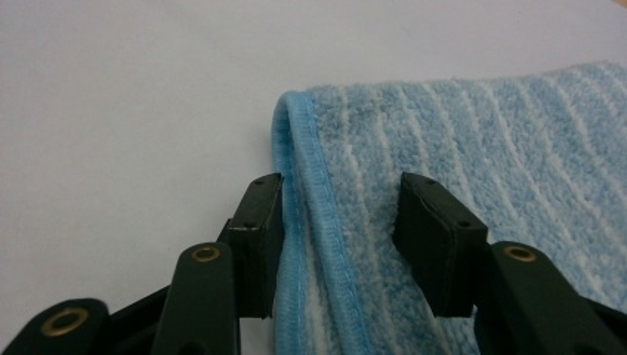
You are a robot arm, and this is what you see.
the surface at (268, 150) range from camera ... 12.3 cm
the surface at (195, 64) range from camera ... 13.8 cm
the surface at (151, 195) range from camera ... 10.9 cm
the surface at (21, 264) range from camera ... 9.4 cm
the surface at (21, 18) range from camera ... 13.4 cm
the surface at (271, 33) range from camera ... 15.4 cm
